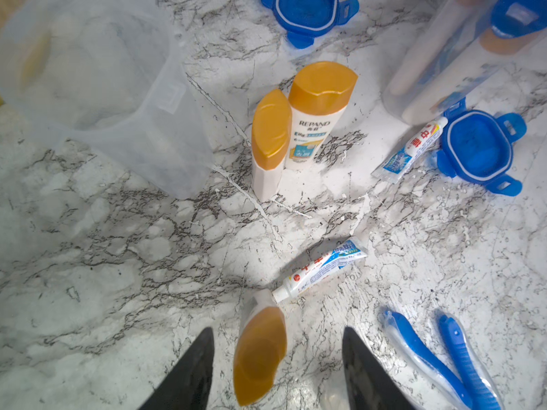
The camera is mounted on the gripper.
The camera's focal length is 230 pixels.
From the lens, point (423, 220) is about 9.9in away.
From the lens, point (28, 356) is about 7.5in away.
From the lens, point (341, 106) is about 5.9in away.
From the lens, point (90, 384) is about 7.6in away.
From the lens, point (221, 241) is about 8.9in away.
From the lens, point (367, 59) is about 11.1in away.
